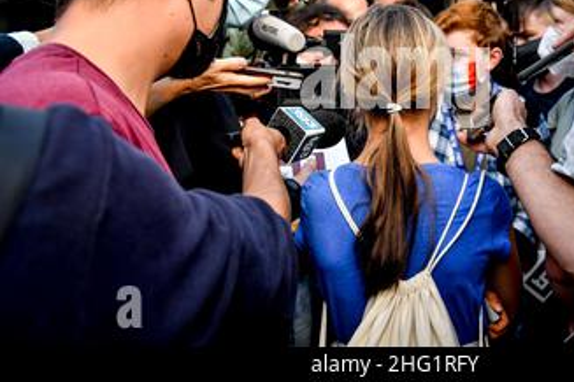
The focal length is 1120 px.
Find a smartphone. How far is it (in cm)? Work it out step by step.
Pixel: (276, 76)
Edges: (239, 70), (301, 83)
Apparent span = √((301 − 239)² + (83 − 70)²) = 63 px
Physical span ≈ 10.3 cm
Depth = focal length × physical span ÷ apparent span = 1120 × 10.3 ÷ 63 = 183.1 cm
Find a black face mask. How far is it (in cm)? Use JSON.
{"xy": [200, 42], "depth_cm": 152.2}
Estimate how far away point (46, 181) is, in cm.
109.2
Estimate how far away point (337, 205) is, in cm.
171.5
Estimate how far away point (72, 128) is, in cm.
110.9
